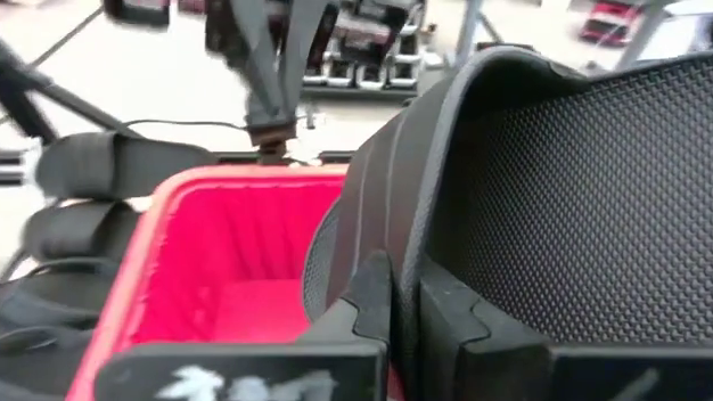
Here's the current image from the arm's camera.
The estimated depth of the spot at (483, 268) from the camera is 14.9 cm.
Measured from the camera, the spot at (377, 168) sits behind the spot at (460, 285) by 5.8 cm.
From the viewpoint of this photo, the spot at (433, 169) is 9.2 cm away.
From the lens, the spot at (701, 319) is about 10.8 cm away.
